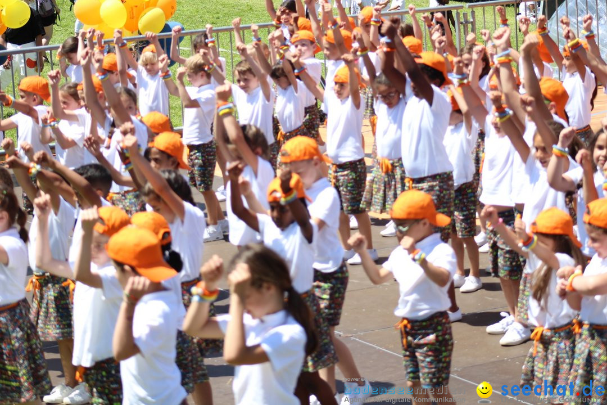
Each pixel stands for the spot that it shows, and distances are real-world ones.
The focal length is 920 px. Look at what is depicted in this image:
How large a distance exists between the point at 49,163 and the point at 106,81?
2210 mm

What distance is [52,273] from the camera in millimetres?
5918

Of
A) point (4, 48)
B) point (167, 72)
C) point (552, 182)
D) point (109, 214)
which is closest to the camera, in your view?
point (109, 214)

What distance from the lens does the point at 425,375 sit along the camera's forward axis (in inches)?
206

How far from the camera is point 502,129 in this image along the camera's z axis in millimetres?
6520

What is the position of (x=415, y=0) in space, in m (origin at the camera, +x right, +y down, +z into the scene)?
(3.42, -6.19, 28.27)

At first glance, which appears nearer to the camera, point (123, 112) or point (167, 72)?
point (123, 112)

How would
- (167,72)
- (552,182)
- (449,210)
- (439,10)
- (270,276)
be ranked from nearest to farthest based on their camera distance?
(270,276), (552,182), (449,210), (167,72), (439,10)

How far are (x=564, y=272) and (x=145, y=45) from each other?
32.2 ft

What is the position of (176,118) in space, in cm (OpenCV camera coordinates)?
(-228, -151, 1659)

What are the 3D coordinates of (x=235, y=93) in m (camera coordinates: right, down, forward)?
(-0.71, -1.13, 9.60)

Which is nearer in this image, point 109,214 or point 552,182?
point 109,214

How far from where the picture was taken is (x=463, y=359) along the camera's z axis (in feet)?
21.4

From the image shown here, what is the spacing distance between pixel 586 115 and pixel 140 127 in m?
4.35

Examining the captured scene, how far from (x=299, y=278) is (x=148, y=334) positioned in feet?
4.09

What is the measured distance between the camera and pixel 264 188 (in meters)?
6.21

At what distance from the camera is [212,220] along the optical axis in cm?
1005

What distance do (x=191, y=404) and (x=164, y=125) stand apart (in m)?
2.75

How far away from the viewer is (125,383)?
4.46 m

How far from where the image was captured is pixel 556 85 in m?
7.07

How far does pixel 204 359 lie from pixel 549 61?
19.1 ft

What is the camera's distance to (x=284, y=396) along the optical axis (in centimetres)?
398

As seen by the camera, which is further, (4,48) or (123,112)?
(4,48)
